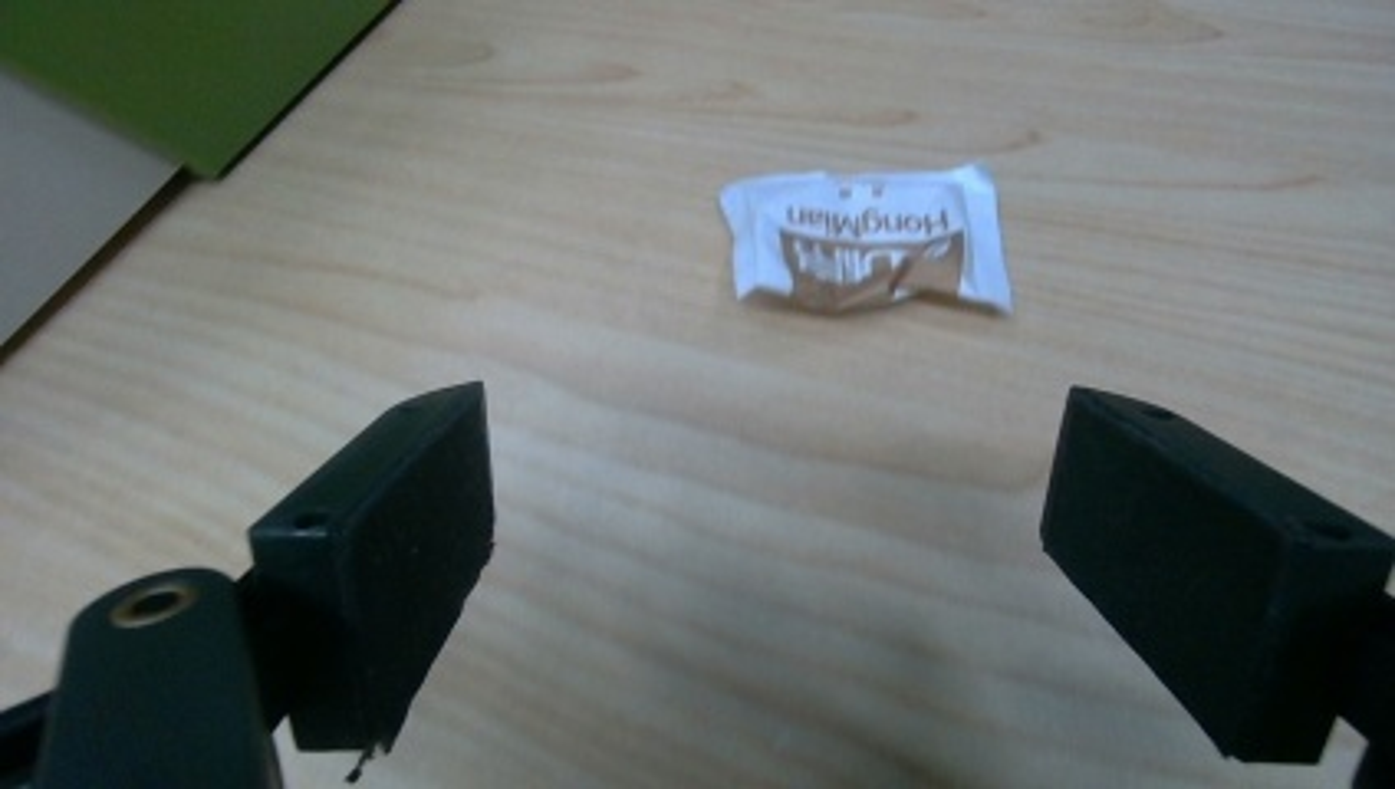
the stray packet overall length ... 62 mm
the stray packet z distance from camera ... 164 mm
